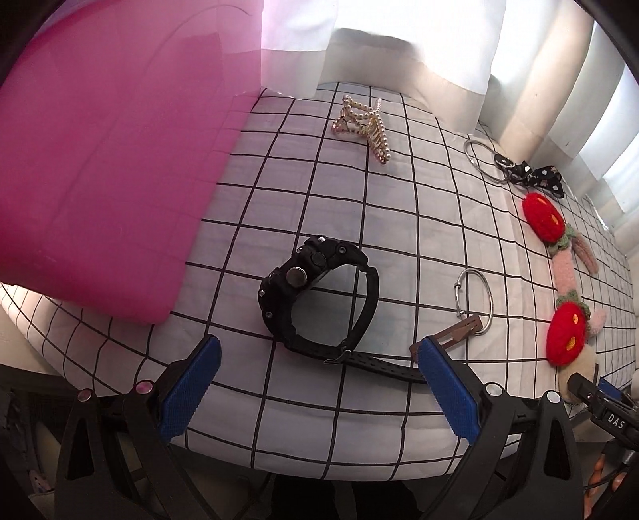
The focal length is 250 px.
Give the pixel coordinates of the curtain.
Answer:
(538, 72)

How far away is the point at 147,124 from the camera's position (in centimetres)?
7.6

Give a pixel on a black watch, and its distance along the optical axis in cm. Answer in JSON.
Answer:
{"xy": [315, 296], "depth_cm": 16.3}

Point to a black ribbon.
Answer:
(531, 176)

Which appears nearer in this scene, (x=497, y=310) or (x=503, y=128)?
(x=497, y=310)

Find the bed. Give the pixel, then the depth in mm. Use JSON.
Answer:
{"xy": [359, 223], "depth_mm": 186}

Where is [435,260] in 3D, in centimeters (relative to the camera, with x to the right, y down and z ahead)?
(9.1, -0.6, 17.8)

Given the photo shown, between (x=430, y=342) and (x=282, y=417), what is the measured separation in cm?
9.8

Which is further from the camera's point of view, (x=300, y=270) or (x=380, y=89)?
(x=380, y=89)

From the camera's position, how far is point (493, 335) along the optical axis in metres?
0.16

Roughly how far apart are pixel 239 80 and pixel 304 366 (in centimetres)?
24.3

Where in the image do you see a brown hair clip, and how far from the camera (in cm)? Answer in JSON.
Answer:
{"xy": [459, 329], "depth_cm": 15.4}

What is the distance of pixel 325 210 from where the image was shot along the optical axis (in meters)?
0.19

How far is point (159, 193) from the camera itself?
10.7cm

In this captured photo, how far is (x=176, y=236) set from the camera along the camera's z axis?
140 millimetres

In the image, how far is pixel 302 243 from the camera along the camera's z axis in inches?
6.94

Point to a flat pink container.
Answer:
(100, 168)

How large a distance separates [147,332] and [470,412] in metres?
0.19

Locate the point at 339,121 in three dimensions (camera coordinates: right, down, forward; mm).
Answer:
(19, -146, 214)

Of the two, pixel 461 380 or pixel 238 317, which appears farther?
pixel 238 317

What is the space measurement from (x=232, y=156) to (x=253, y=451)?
24.2cm

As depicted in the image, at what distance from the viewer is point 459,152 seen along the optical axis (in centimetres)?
23.5

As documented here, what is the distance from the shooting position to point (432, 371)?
0.297 feet
